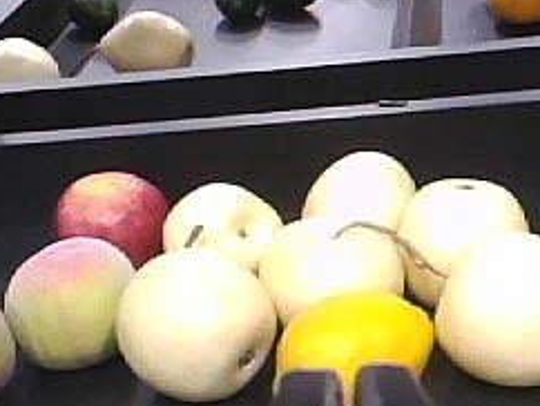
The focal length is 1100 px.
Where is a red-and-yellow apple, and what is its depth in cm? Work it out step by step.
Location: (63, 291)
Edge pixels: (49, 369), (81, 237)
Size in the image = √((81 - 49)² + (369 - 237)²) = 136 px
Actual size ≈ 7.9 cm
Depth = focal length × actual size / size in the image = 1100 × 7.9 / 136 = 63.9 cm
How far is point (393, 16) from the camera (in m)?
1.252
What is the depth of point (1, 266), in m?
0.791
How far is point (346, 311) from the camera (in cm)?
56.8
